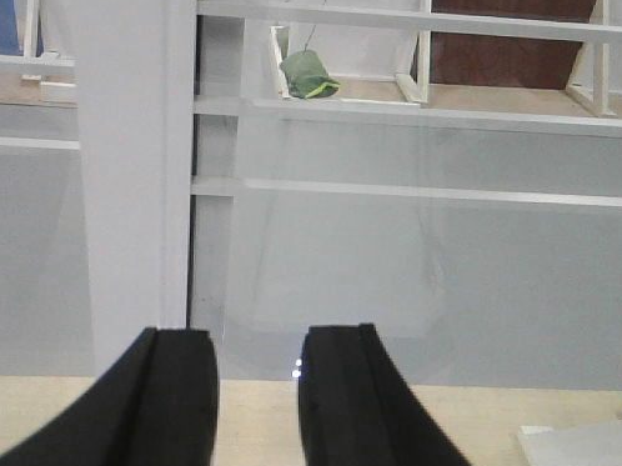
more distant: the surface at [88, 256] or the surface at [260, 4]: surface at [88, 256]
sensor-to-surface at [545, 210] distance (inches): 20.0
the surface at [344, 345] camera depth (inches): 4.1
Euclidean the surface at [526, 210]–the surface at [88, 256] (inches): 14.0
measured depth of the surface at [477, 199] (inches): 19.5
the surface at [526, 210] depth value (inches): 20.0
